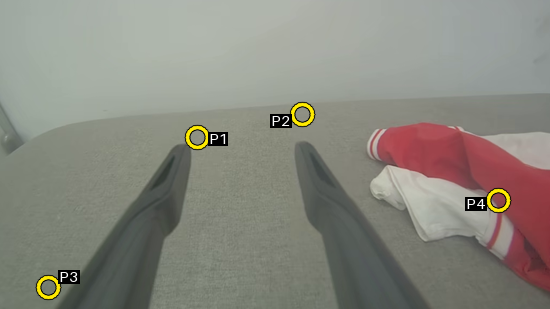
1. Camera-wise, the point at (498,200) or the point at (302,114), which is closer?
point at (498,200)
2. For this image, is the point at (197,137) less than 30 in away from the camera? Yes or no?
yes
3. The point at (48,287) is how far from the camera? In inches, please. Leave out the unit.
7.9
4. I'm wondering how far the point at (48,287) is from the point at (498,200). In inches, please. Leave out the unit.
14.3
